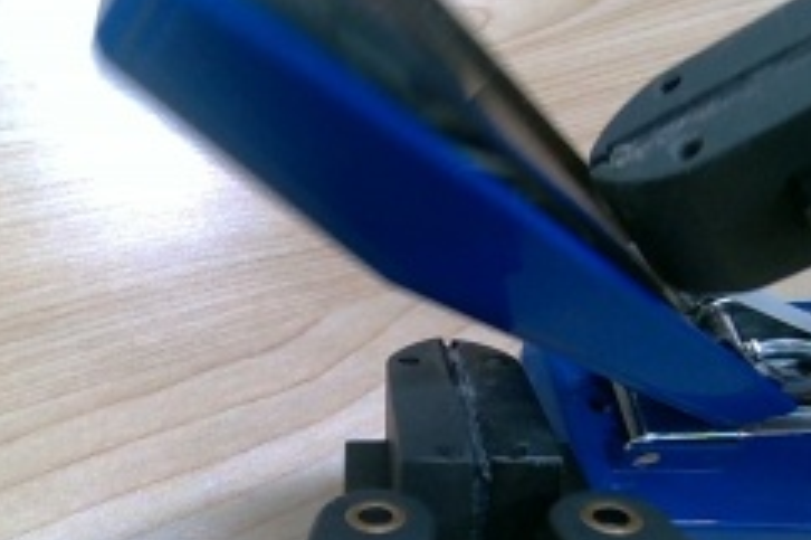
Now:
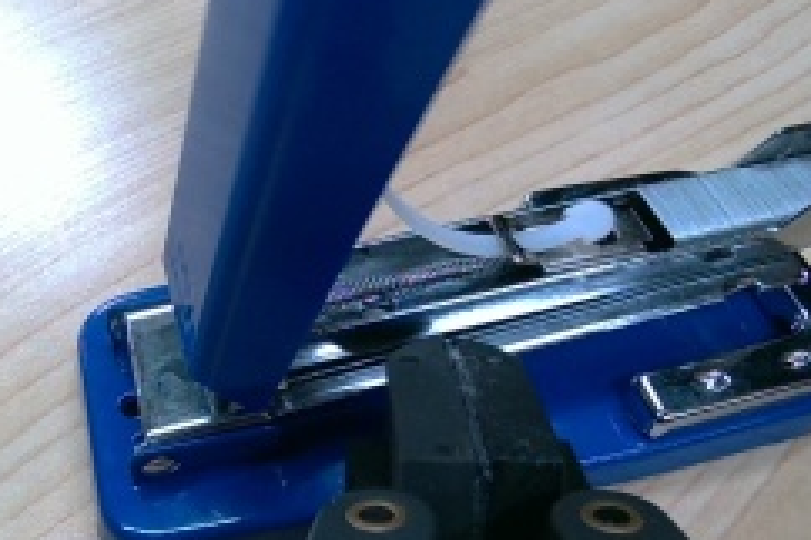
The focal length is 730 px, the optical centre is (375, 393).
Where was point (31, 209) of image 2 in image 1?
hidden
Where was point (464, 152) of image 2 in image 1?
hidden
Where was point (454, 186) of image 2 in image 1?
hidden
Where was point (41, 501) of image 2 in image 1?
hidden
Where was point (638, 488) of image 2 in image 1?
out of view
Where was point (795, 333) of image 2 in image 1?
out of view
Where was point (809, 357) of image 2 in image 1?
out of view
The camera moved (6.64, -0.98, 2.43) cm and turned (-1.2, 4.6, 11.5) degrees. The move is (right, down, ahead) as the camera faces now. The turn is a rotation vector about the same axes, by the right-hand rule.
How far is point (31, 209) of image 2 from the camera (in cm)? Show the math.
In image 1: hidden, so can't triangulate
Depth ≈ 14.9 cm
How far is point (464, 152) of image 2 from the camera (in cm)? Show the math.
In image 1: hidden, so can't triangulate
Depth ≈ 17.2 cm
